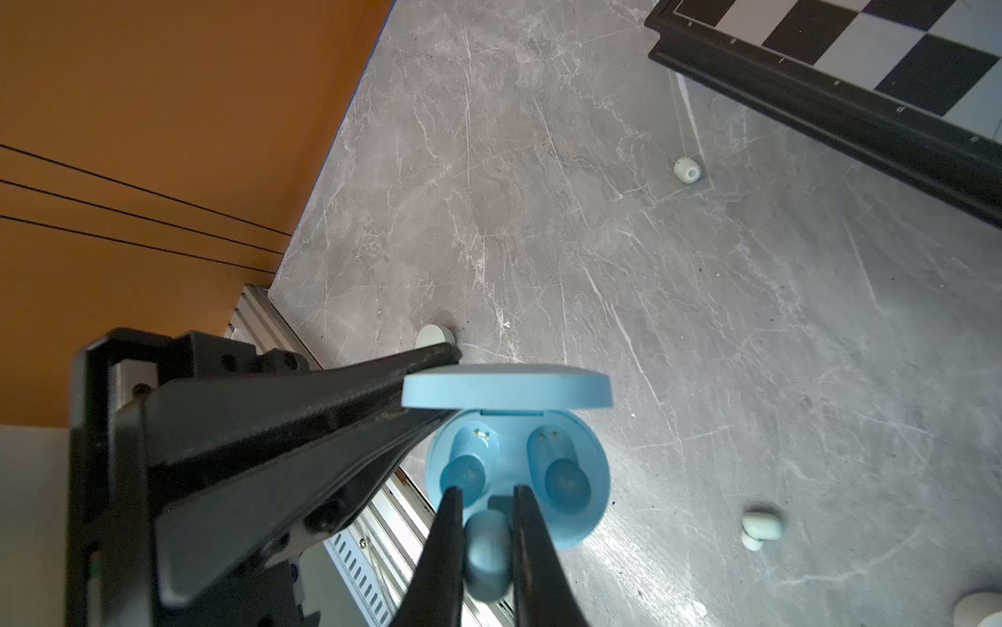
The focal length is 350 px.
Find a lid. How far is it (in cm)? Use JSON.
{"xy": [485, 386], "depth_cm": 8.6}
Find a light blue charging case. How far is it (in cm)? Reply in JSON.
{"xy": [513, 442], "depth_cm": 11.0}
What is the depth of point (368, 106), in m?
0.508
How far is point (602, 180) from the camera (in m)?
0.325
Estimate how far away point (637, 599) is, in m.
0.271
